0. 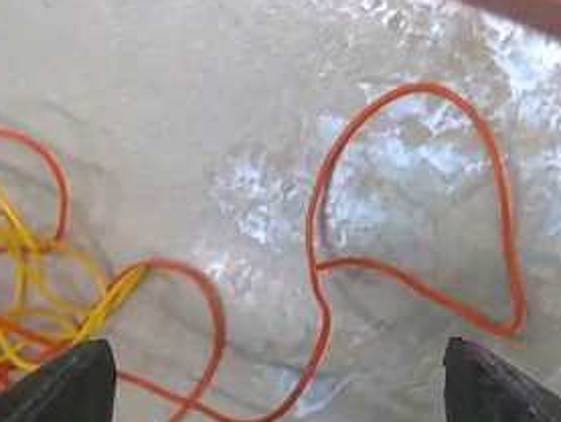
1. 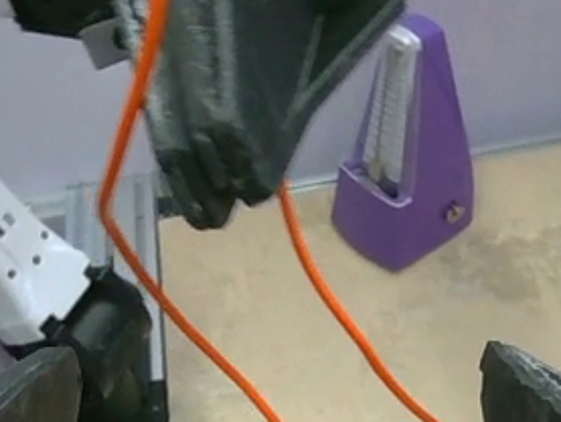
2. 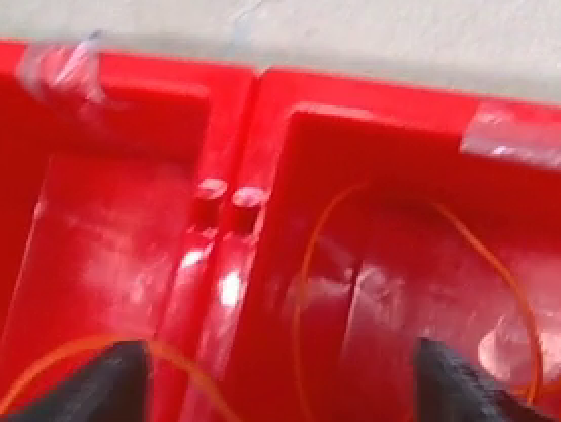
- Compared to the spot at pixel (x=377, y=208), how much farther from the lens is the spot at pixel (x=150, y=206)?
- About 1.8 inches.
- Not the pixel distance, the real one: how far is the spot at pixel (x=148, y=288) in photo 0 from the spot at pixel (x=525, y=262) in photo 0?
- About 4.1 inches.
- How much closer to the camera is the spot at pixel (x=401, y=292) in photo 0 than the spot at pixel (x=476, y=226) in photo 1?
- 20.7 inches.
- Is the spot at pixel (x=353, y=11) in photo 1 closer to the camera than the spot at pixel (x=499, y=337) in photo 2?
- Yes.
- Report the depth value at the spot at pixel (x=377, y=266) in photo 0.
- About 8.1 inches.
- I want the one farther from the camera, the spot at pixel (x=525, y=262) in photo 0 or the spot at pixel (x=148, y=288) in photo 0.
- The spot at pixel (x=148, y=288) in photo 0.
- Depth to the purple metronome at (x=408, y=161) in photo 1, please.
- About 25.7 inches.
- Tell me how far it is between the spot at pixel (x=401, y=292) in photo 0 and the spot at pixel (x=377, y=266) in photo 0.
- About 0.4 inches.
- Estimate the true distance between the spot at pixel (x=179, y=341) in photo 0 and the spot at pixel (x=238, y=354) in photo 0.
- About 0.7 inches.
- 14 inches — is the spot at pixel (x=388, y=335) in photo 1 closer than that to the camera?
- No.
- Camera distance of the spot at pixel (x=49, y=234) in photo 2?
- About 11.1 inches.
